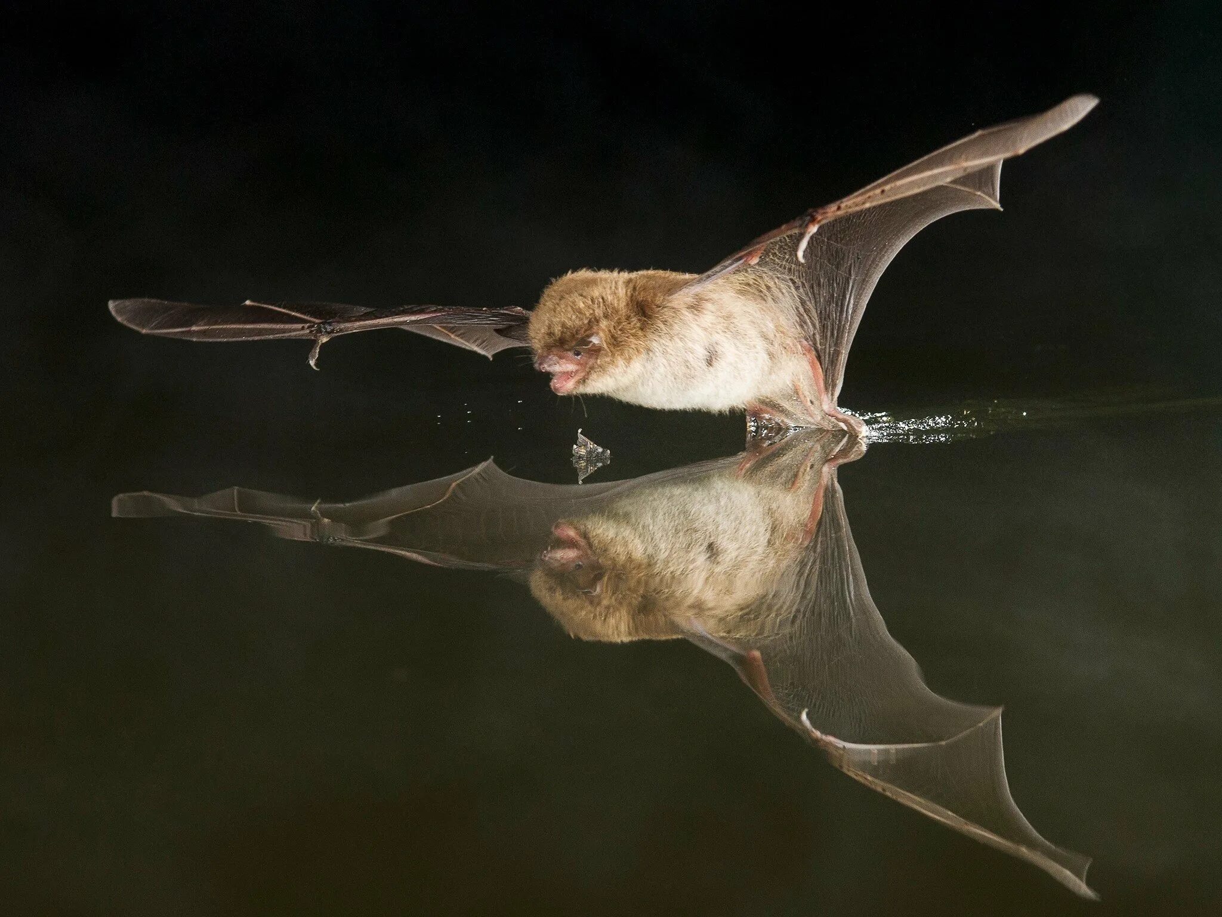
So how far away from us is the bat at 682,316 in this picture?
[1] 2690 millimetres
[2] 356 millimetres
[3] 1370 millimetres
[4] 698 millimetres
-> 2
